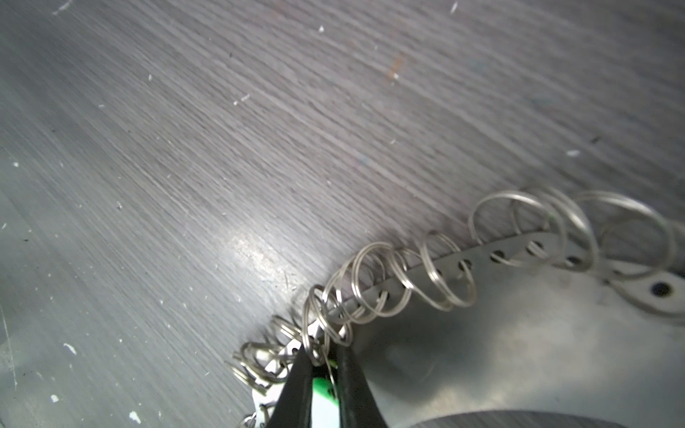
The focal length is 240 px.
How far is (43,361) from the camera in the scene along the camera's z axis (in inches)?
7.75

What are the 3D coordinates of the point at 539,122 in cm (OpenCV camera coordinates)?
(6.2, -2.6, 7.0)

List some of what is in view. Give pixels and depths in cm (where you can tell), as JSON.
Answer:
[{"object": "keyring", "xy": [519, 255]}, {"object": "keys", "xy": [321, 389], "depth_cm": 6.6}]

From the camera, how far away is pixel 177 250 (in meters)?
0.13

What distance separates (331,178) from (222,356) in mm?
104

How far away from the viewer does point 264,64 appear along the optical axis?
98 mm

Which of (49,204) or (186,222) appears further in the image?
(49,204)

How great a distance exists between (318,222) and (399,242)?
0.106 feet

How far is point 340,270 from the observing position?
97 millimetres

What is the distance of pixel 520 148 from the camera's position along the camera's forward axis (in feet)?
0.24

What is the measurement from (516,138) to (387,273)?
0.06m

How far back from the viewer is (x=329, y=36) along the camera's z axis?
0.289 ft

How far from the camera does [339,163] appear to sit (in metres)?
0.09

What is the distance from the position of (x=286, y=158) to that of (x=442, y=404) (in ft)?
0.35

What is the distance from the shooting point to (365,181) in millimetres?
90

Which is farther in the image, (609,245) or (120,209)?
(120,209)

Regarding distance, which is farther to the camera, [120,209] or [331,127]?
[120,209]

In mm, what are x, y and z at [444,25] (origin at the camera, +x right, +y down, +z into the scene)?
(37, -57, 76)
